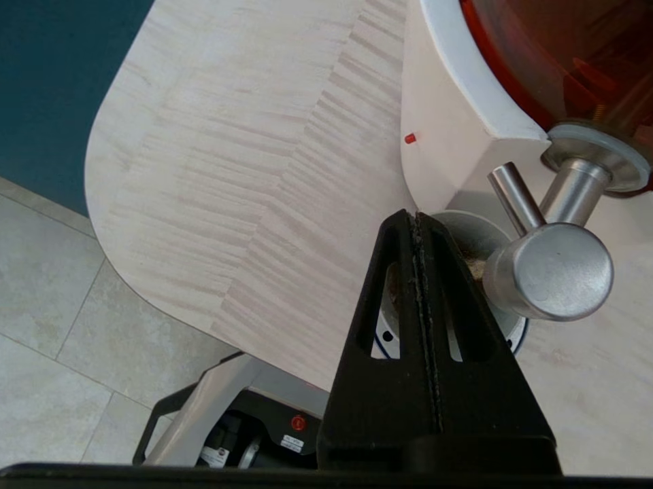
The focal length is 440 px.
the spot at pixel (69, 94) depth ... 0.791 m
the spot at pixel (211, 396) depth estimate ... 0.923 m
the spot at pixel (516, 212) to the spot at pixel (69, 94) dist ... 0.868 m
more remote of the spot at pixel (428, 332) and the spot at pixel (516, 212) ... the spot at pixel (516, 212)
